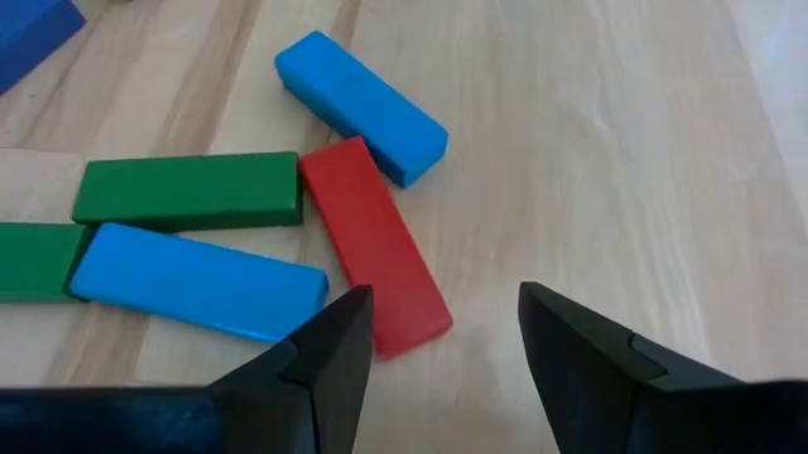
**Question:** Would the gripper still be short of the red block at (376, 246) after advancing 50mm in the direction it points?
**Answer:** No.

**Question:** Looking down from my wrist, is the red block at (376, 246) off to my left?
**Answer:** Yes.

